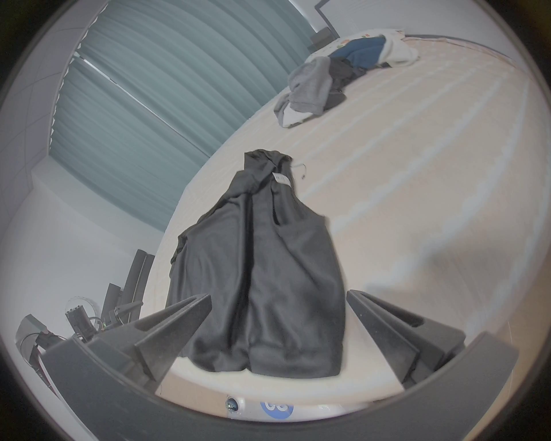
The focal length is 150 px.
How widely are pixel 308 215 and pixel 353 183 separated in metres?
0.069

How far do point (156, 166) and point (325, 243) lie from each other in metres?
2.061

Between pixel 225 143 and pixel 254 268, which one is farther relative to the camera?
pixel 225 143

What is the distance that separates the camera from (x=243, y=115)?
1.273 metres

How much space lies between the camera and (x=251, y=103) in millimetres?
1202

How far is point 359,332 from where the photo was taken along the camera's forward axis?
0.093m

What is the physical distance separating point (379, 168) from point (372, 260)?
11.1 cm

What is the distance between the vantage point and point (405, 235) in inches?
4.13

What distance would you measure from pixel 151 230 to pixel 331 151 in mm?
2831

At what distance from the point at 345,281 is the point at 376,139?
0.195m

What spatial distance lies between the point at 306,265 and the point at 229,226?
0.671 ft

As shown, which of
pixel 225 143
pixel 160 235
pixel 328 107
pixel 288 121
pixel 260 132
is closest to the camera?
pixel 328 107

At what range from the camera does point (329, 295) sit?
12.0cm

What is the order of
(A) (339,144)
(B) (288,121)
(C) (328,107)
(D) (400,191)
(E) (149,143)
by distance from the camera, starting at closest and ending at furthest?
(D) (400,191) < (A) (339,144) < (C) (328,107) < (B) (288,121) < (E) (149,143)

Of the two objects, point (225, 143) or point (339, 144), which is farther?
point (225, 143)

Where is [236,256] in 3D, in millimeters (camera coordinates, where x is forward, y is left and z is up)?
(236, 62, -59)

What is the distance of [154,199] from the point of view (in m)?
1.734

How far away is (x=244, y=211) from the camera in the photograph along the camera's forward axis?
0.881ft

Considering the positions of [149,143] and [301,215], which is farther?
[149,143]

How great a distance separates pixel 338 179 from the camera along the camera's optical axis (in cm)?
18.5

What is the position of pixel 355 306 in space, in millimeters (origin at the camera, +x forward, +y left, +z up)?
(79, -51, -54)

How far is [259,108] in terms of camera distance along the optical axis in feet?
4.103

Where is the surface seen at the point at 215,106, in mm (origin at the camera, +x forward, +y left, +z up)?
(1158, 571, 1097)
